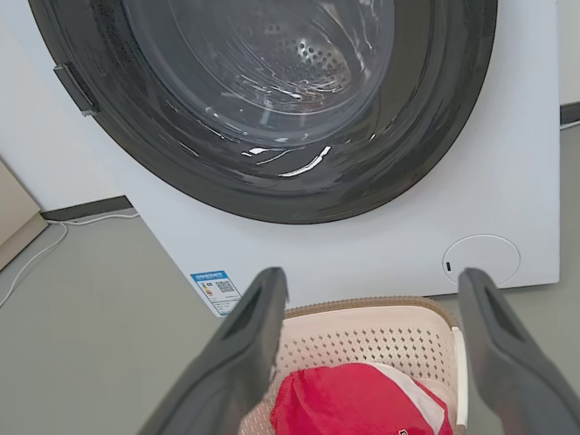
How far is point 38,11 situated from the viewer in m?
0.53

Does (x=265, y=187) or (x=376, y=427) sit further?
(x=265, y=187)

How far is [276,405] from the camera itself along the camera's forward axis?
0.58m

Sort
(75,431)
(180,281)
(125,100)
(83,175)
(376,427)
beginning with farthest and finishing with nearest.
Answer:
1. (83,175)
2. (180,281)
3. (75,431)
4. (125,100)
5. (376,427)

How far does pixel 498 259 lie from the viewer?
0.60m

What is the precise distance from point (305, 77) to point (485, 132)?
9.09 inches

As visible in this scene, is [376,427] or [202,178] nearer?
[376,427]

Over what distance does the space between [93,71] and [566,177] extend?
2.784 ft

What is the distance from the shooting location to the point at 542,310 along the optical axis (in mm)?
589

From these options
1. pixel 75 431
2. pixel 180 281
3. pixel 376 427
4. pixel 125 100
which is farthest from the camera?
pixel 180 281

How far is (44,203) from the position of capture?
171.9 cm

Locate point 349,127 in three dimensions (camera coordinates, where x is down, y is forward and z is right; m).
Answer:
(-0.110, 0.527, 0.073)

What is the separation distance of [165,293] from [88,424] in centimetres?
32.6

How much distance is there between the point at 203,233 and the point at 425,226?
35.0 centimetres

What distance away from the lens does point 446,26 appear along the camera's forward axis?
41.2 cm

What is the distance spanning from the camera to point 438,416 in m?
0.48

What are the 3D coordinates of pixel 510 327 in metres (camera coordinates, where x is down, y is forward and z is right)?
(0.022, 0.078, 0.043)

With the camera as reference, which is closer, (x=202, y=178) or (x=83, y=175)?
(x=202, y=178)

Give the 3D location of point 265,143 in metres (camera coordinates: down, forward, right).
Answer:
(-0.095, 0.578, -0.030)

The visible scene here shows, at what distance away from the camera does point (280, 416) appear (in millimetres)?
555

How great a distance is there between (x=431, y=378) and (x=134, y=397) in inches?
21.24

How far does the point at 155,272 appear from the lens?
116.2 cm

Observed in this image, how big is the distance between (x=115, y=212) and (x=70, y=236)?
0.533 ft
